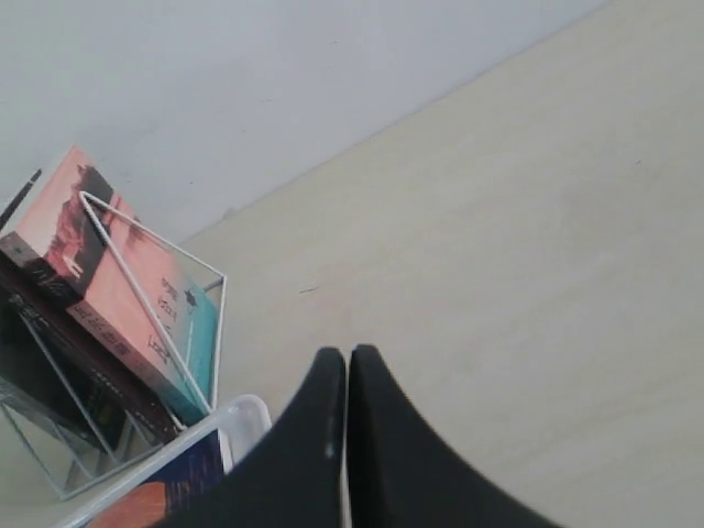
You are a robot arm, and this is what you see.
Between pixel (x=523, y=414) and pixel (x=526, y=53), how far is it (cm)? I'd say 46.4 cm.
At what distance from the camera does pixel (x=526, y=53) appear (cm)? Close to 63.4 cm.
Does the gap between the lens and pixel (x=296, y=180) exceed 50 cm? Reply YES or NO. YES
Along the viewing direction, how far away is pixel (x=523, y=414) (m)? About 0.312 m.
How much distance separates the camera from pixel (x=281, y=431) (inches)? 3.2 in from the camera.
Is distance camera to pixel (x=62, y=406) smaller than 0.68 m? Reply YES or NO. YES
